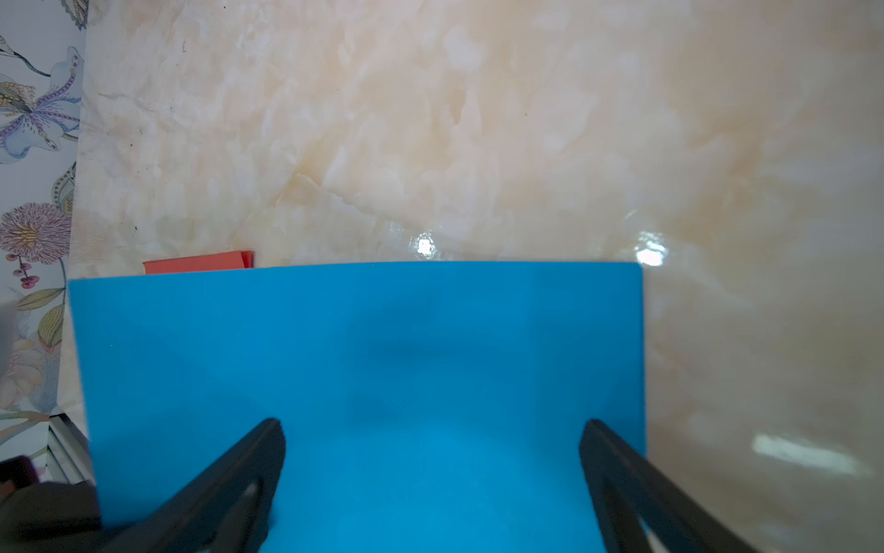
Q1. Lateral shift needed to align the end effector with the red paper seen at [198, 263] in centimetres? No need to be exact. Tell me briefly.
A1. Approximately 20 cm to the left.

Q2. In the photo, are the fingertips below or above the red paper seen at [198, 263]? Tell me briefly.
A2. In the photo, the fingertips are below the red paper seen at [198, 263].

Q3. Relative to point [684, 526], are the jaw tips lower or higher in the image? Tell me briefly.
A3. In the image, the jaw tips appear higher than point [684, 526].

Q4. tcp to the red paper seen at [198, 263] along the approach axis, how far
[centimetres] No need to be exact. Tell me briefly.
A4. About 17 cm along the axis.

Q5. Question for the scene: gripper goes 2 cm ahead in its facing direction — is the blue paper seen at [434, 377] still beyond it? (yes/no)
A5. Yes.

